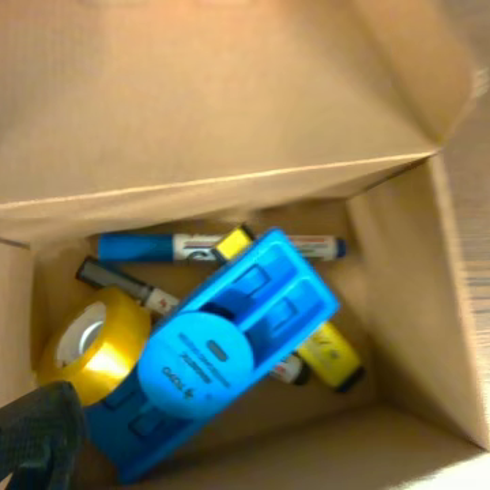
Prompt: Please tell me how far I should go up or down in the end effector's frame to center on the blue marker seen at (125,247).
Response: down: 3.0 cm

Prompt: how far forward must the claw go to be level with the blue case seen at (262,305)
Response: 10.9 cm

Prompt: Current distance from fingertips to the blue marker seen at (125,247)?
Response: 16.8 cm

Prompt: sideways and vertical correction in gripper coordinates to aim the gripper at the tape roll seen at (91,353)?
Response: left: 9.0 cm / down: 5.2 cm

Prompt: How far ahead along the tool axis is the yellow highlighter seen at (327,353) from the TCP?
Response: 12.9 cm

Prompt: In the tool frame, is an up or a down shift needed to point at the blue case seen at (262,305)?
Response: down

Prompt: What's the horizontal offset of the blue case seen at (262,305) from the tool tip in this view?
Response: left: 1.9 cm

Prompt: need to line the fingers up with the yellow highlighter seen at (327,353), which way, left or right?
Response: right

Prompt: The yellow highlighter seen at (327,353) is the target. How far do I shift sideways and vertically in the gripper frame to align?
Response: right: 1.4 cm / down: 9.4 cm

